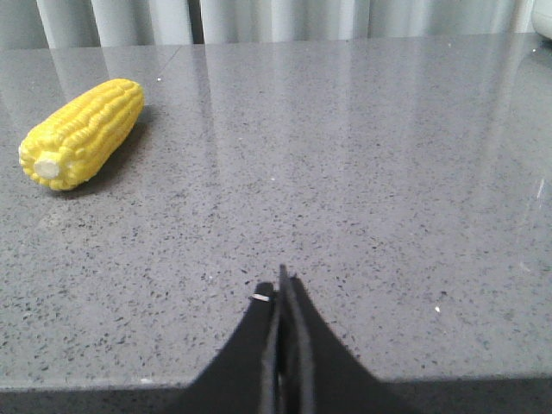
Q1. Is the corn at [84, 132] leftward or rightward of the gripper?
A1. left

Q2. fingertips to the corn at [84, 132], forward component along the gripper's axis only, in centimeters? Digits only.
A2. 18.6

